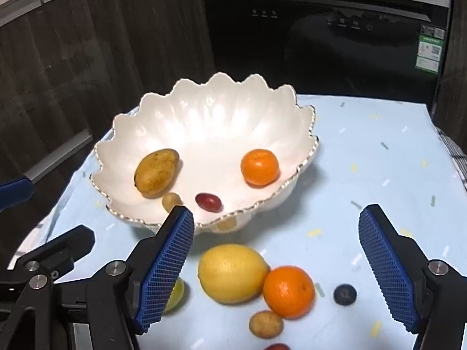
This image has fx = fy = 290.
- Starting from the middle of the photo, should the arm slide right or left to touch the blueberry?
= right
- A rope from the camera is just long enough to reach the blueberry. Would it reach the brown mango too?
= no
- Would a depth camera at this viewpoint give the brown mango a greater depth reading than the lemon?
= yes
- A point one quarter of the way from the blueberry toward the tangerine at (259, 168) lies on which side of the blueberry, left or right?
= left
- If you counted objects on each side of the photo's vertical midline, which side's count, left or right, would include the brown mango?
= left
- If I poke the right side of the brown mango, as seen in the image, does it move closer to the lemon?
= no
